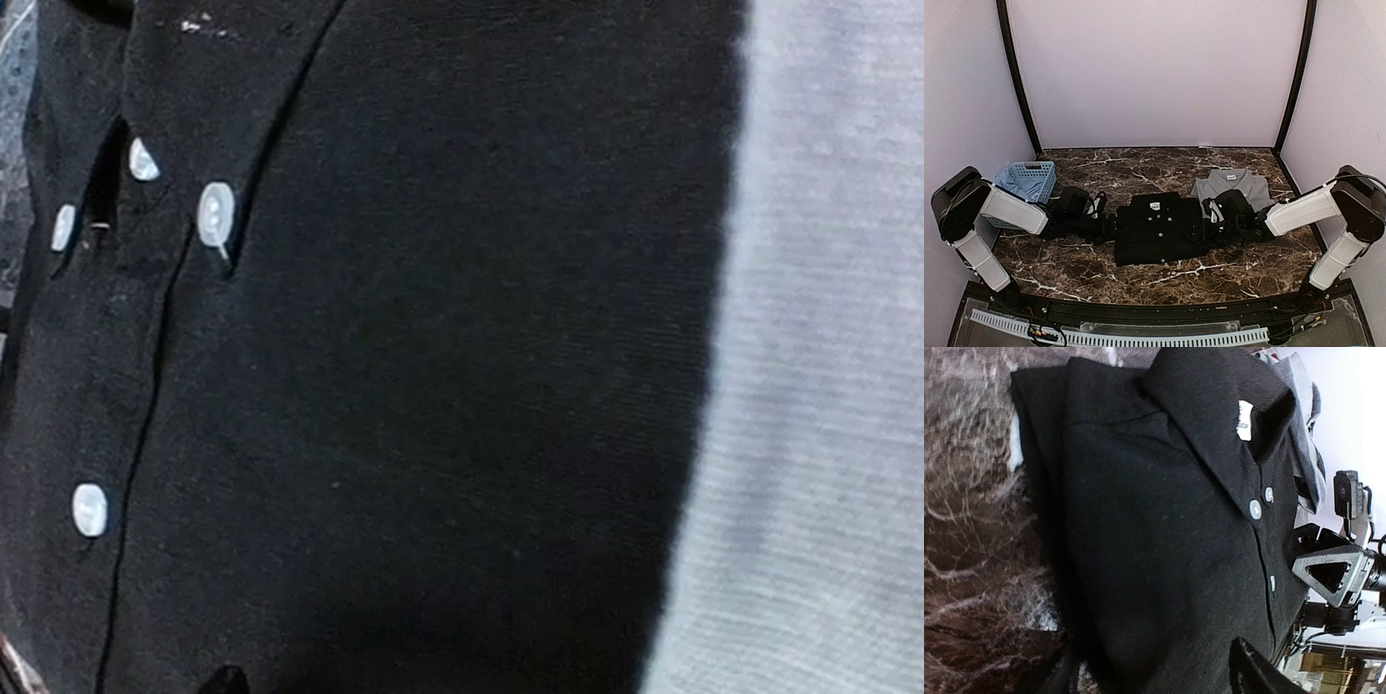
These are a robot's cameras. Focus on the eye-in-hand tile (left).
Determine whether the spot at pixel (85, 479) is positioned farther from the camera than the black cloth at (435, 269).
yes

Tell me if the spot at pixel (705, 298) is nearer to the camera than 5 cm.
no

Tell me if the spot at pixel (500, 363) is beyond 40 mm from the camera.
yes

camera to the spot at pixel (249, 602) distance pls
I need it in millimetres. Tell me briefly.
Looking through the camera, the spot at pixel (249, 602) is about 99 mm away.

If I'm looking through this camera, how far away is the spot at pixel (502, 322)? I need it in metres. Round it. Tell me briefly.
The spot at pixel (502, 322) sits 0.08 m from the camera.

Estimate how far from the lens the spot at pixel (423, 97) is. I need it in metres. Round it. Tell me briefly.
From the lens, the spot at pixel (423, 97) is about 0.08 m away.

